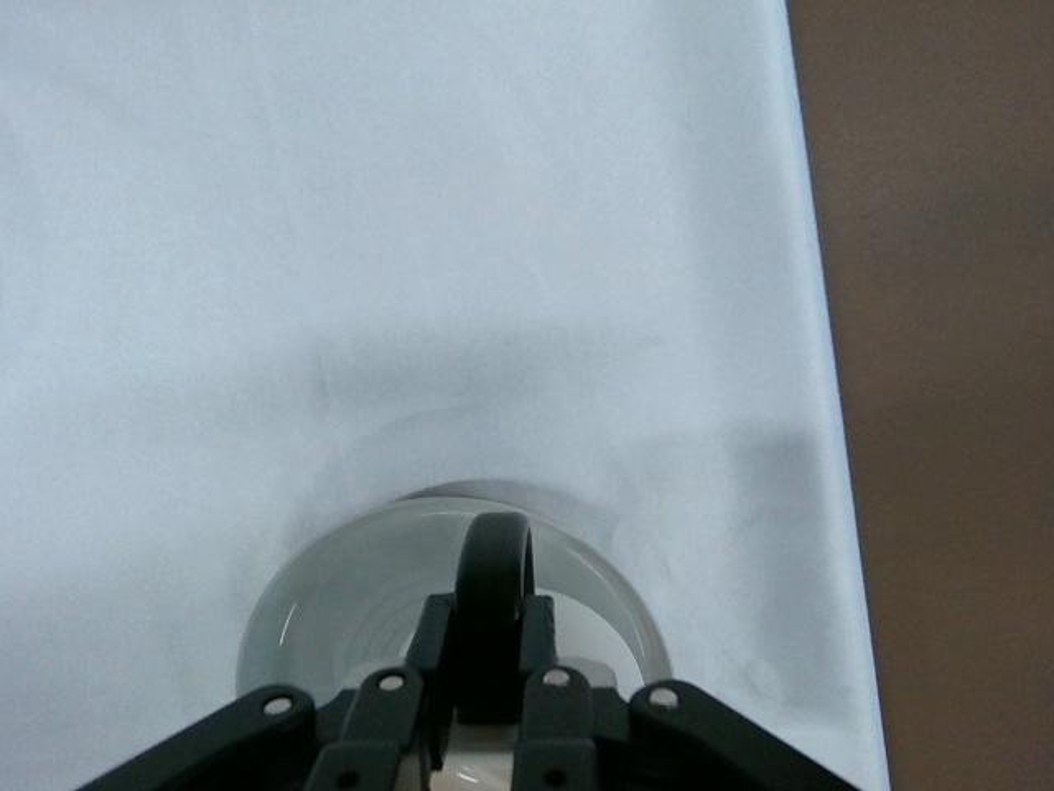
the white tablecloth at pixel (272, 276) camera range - 25.8 centimeters
